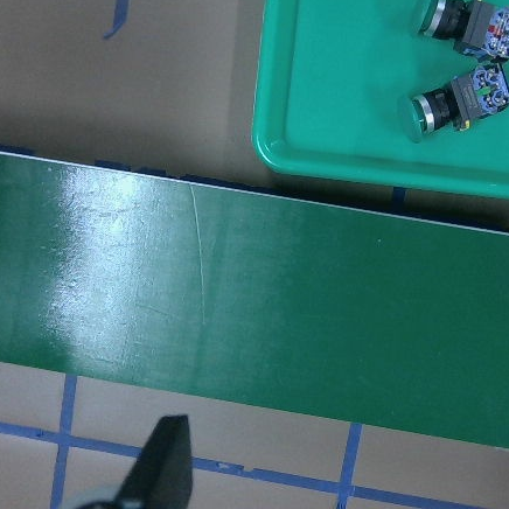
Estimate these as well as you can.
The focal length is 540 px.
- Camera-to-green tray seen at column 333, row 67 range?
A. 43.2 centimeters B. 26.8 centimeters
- A
